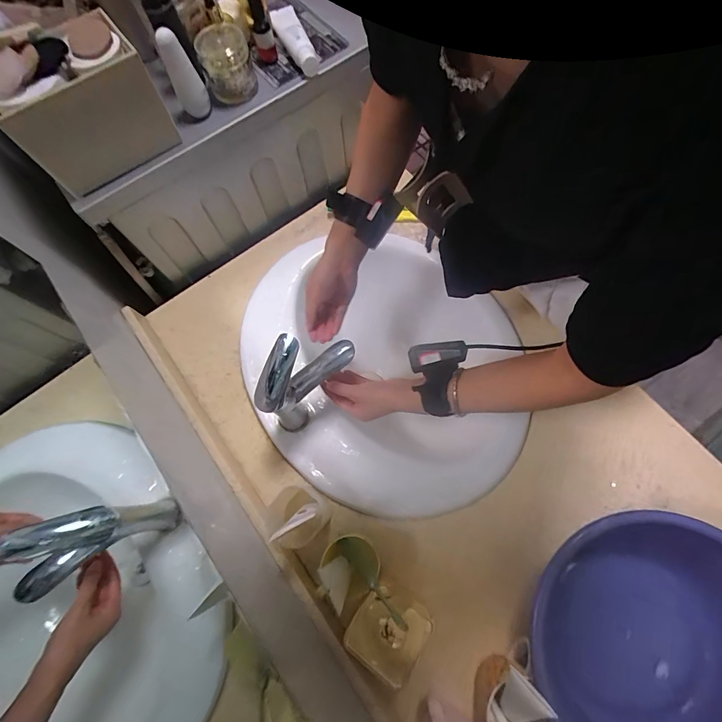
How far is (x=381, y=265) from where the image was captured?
0.788m

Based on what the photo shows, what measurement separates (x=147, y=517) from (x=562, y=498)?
631 millimetres

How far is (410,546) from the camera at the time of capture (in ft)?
1.976

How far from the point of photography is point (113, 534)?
1.587 feet

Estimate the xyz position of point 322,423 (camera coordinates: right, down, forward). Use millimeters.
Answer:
(-63, 101, 626)

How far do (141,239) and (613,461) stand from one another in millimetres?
854

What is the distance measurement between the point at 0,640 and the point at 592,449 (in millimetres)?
1018

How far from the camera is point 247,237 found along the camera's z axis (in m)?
0.771

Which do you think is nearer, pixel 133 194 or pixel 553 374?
pixel 553 374

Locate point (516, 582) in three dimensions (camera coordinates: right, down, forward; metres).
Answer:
(0.234, 0.334, 0.580)

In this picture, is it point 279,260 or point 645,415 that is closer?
point 645,415

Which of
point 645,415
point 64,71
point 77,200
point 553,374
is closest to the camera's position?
point 553,374

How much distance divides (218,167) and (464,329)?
1.709ft

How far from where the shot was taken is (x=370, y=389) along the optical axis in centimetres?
53.3

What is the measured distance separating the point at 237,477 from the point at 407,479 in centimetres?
26.1

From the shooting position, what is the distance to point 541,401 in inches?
15.63

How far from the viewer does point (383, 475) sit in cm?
58.4

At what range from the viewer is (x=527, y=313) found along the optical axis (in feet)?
2.263

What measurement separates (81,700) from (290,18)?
1121mm

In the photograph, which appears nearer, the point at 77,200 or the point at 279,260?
the point at 77,200

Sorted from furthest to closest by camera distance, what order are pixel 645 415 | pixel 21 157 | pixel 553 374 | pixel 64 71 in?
1. pixel 21 157
2. pixel 645 415
3. pixel 64 71
4. pixel 553 374

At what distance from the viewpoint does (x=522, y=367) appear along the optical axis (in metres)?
0.412

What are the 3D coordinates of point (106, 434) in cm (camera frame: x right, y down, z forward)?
(-46.7, 13.5, 70.5)
